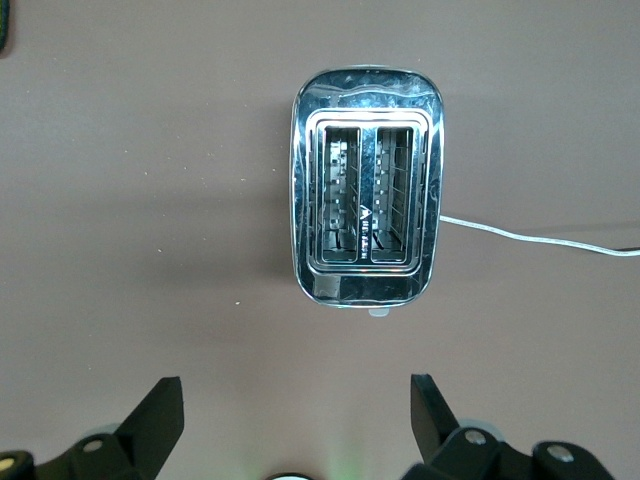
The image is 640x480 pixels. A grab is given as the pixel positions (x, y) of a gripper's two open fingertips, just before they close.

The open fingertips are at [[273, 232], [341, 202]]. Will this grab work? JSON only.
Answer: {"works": true}

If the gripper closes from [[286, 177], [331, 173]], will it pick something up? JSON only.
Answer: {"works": true}

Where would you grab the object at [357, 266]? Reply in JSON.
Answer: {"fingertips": [[276, 184], [338, 193]]}

